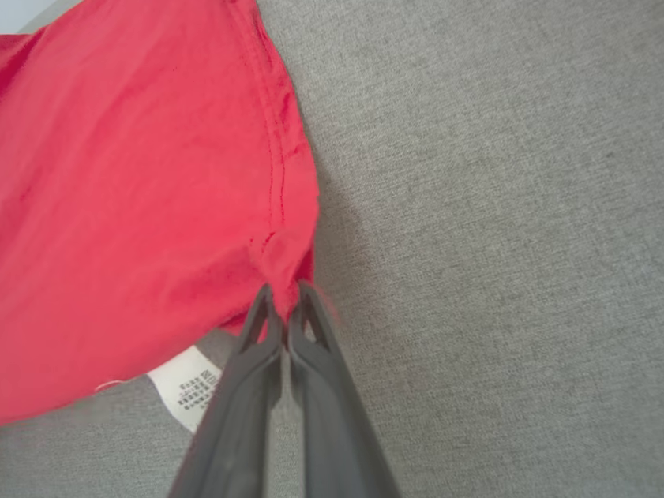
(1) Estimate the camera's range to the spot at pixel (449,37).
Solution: Approximately 7.0 in.
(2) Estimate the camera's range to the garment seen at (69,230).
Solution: Approximately 8.1 in.
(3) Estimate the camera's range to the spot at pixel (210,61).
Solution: Approximately 8.3 in.
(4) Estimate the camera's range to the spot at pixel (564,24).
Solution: Approximately 6.4 in.
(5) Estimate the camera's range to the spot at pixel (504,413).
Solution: Approximately 5.4 in.
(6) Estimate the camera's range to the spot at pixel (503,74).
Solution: Approximately 6.5 in.
